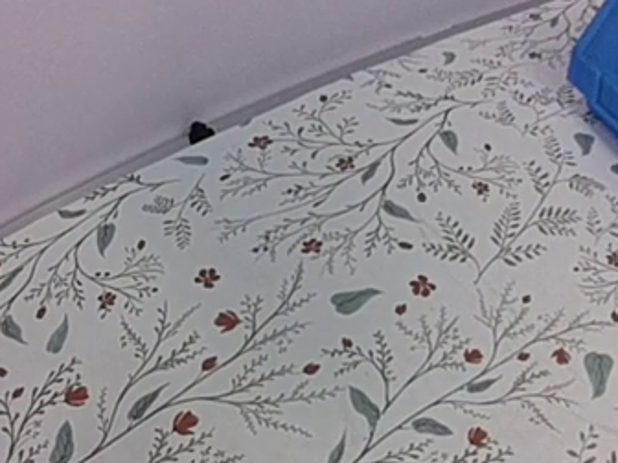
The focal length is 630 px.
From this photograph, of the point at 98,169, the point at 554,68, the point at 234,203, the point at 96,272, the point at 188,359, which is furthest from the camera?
the point at 554,68

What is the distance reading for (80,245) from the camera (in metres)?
0.447

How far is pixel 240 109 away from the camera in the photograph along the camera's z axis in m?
0.571

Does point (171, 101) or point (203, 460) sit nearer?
point (203, 460)

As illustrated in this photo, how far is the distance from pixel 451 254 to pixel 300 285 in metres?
0.104

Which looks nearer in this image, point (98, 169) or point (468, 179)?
point (468, 179)

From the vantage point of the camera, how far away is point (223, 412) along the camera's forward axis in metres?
0.346

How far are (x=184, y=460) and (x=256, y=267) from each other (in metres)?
0.143

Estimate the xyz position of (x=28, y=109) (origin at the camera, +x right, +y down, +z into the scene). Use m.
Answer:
(-0.217, -0.098, 0.450)

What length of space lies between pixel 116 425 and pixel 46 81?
0.267m

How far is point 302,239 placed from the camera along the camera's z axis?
0.434 meters

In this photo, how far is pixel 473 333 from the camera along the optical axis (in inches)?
14.65

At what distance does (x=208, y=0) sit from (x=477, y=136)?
0.808 feet

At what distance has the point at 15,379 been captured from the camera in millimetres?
367

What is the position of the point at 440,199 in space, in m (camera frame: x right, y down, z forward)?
(0.096, -0.024, 0.454)

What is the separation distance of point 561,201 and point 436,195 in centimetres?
9.6

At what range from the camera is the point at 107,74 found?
475 millimetres

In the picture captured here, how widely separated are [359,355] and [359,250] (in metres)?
0.083

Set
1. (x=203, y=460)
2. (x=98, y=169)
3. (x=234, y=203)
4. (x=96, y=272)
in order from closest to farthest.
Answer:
(x=203, y=460)
(x=96, y=272)
(x=234, y=203)
(x=98, y=169)

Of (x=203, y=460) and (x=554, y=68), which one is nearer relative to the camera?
(x=203, y=460)

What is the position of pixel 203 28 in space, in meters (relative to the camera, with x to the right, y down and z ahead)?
(-0.087, -0.170, 0.501)

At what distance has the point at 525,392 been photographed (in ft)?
1.119

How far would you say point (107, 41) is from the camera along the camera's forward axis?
458 millimetres
